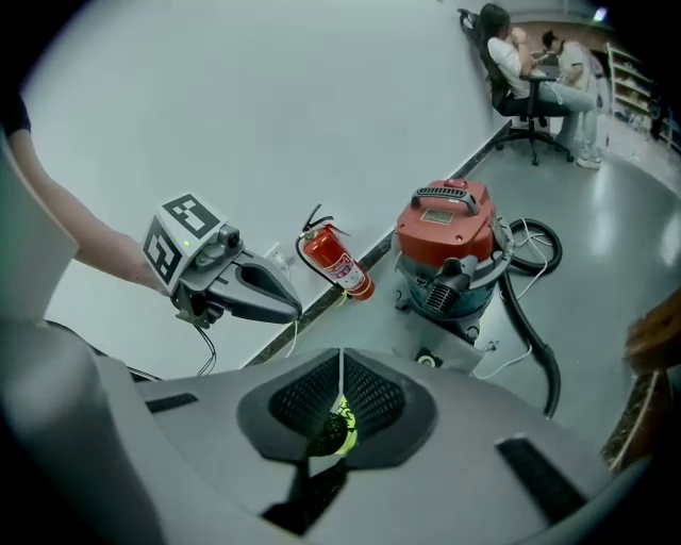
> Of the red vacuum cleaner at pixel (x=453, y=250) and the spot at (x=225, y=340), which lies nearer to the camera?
Weighing the red vacuum cleaner at pixel (x=453, y=250) against the spot at (x=225, y=340) for camera distance, the nearer is the red vacuum cleaner at pixel (x=453, y=250).
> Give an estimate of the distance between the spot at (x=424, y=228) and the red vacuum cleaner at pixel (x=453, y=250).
The direct distance between the spot at (x=424, y=228) and the red vacuum cleaner at pixel (x=453, y=250) works out to 7.5 centimetres.
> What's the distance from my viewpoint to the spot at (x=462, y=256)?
The range from the camera to the spot at (x=462, y=256) is 25.4 centimetres.
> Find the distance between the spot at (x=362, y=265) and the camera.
The spot at (x=362, y=265) appears at a camera distance of 85.5 centimetres.
